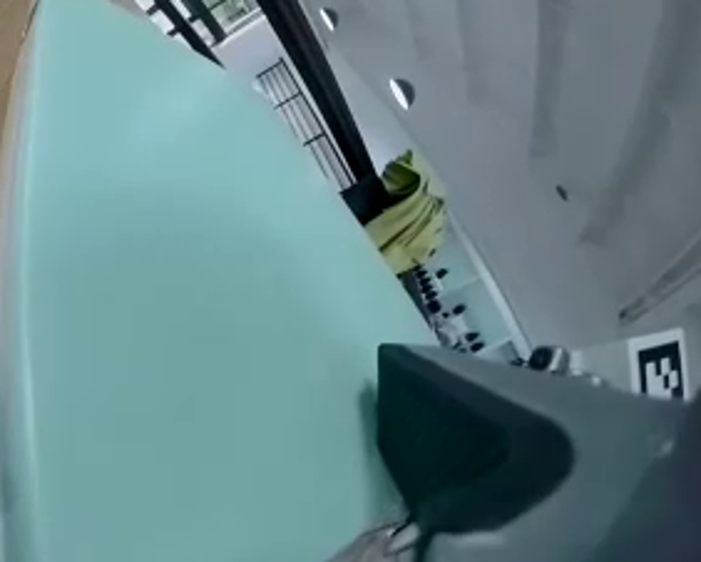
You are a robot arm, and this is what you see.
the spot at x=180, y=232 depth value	4.3 in
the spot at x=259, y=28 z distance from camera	247.6 in
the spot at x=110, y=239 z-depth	3.5 in
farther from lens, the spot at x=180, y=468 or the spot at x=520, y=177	the spot at x=520, y=177
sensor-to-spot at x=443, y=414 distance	4.4 in
